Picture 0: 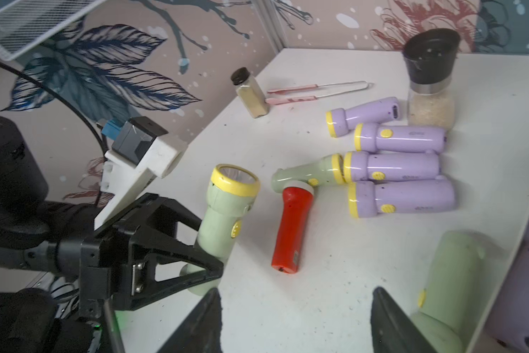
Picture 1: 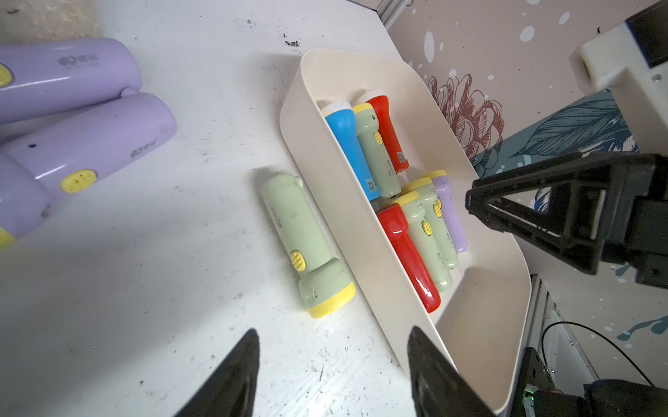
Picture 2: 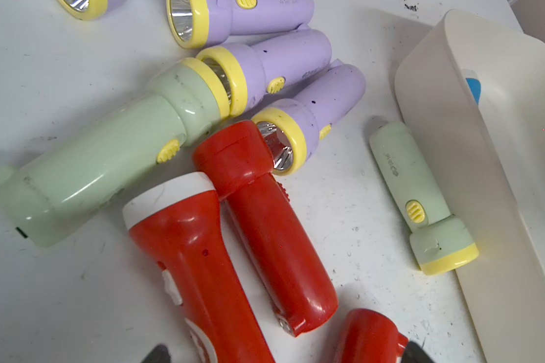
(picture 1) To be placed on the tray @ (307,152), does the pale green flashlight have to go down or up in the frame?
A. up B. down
A

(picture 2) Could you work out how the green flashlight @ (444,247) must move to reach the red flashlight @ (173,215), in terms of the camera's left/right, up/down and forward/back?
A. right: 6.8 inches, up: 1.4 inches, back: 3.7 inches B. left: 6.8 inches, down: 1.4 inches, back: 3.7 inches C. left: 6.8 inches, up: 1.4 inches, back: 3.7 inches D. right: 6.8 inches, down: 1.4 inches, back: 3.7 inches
C

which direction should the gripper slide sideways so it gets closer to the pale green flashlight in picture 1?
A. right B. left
B

